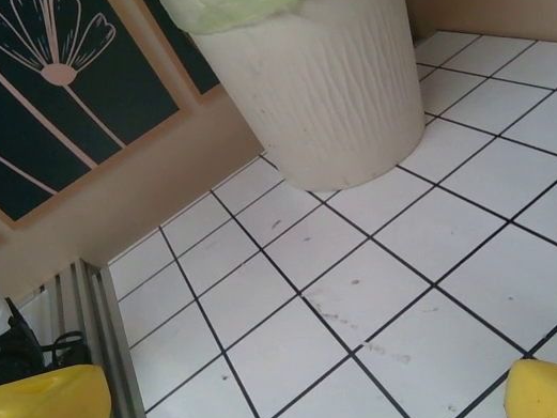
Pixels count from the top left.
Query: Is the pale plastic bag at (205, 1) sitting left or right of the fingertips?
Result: For the pale plastic bag at (205, 1), it's left.
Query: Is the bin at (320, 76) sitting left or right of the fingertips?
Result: For the bin at (320, 76), it's right.
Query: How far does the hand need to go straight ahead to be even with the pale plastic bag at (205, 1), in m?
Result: Around 0.372 m to go.
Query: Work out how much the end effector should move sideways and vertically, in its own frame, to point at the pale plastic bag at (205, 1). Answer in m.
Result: It's 0.088 m left and 0.088 m up in the gripper's frame.
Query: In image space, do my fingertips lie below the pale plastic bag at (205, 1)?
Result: Yes.
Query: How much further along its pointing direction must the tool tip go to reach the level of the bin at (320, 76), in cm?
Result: About 39.0 cm.
